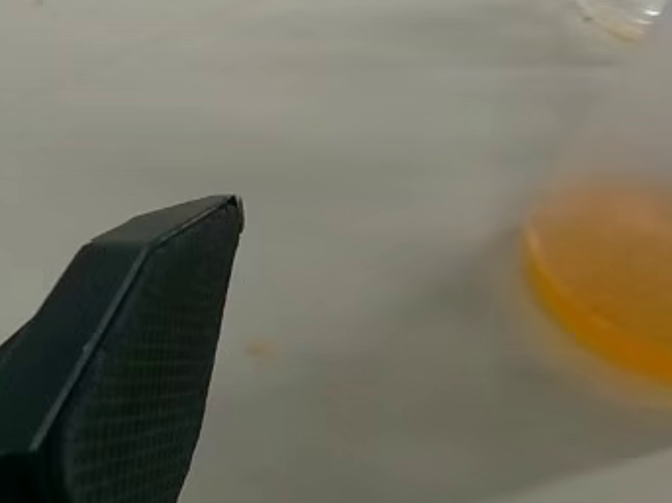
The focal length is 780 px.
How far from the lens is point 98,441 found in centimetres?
6.8

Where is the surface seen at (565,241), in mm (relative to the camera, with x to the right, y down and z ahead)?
(58, -2, 193)

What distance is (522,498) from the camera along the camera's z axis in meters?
0.15

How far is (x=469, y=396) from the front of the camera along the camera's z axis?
0.17 meters

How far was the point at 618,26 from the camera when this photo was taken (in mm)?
356

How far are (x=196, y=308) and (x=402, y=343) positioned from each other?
101 millimetres

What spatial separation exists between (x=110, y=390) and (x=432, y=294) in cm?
13.6

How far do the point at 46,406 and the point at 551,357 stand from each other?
0.14m

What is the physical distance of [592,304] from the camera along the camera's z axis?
0.19m

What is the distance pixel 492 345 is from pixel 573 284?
2.6cm

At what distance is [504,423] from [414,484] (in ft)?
0.09

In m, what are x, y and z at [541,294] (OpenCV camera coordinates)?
(0.054, 0.011, 0.199)

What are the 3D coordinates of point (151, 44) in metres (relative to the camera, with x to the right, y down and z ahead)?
(-0.068, -0.078, 0.295)

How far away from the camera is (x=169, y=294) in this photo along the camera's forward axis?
81mm

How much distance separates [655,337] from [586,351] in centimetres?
1.7

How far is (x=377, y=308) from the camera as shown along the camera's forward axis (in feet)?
0.63

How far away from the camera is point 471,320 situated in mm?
192

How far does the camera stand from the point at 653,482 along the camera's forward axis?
157mm
